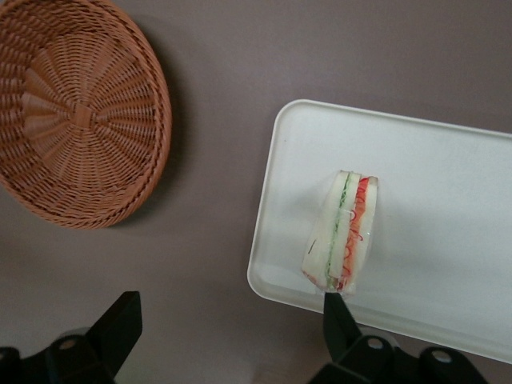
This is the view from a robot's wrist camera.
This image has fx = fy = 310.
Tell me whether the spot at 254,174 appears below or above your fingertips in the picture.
The spot at 254,174 appears above the fingertips in the picture.
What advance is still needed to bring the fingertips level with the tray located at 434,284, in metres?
0.208 metres in the pointing direction.
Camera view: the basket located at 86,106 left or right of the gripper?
I'm going with left.
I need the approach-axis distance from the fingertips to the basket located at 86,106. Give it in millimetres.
About 276 millimetres.
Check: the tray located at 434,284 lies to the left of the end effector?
No.
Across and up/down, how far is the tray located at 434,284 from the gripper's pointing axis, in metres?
Move 0.234 metres right and 0.094 metres down.
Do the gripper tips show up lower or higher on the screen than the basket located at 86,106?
In the photo, the gripper tips appear lower than the basket located at 86,106.
